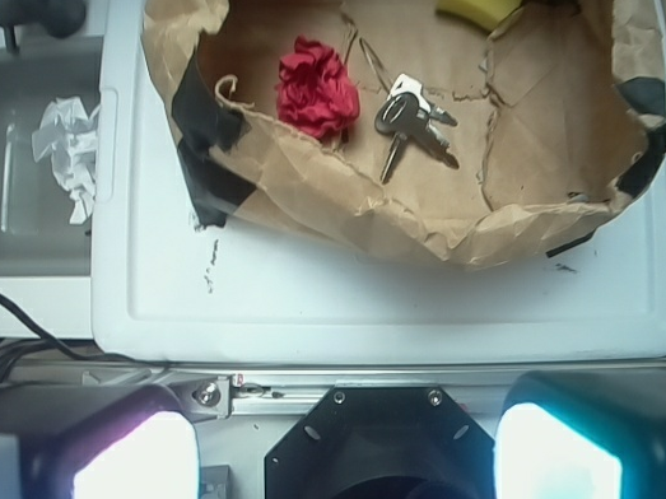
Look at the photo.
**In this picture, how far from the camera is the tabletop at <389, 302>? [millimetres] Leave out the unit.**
280

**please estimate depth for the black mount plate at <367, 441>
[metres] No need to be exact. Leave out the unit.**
0.24

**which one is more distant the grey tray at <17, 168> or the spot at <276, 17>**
grey tray at <17, 168>

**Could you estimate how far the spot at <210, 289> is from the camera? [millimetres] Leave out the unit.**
284

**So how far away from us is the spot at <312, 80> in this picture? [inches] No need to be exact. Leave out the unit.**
10

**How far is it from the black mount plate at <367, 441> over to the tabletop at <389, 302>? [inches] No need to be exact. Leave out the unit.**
3

